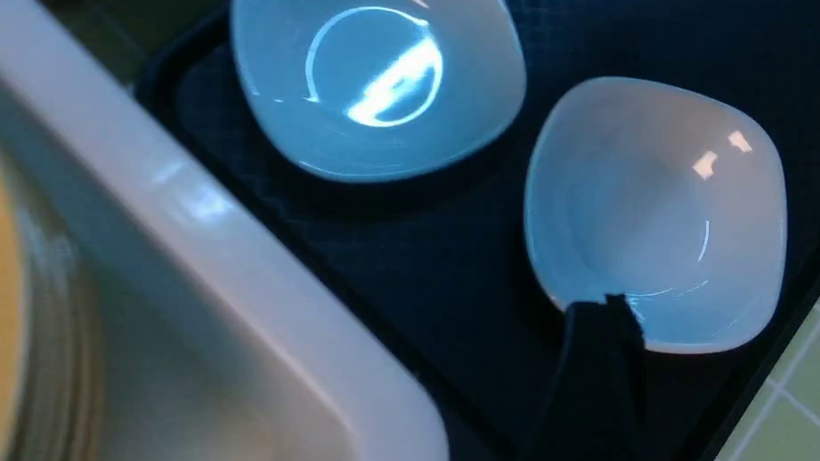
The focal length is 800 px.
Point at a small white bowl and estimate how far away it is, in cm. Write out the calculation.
Pixel: (654, 178)
Edges: (525, 196), (786, 236)
Apparent span = √((786 - 525)² + (236 - 196)²) = 264 px
Real span ≈ 12.7 cm
Depth = focal length × real span / apparent span = 800 × 12.7 / 264 = 38.5 cm
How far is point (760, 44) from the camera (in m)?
0.448
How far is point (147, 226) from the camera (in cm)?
21.1
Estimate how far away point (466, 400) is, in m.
0.348
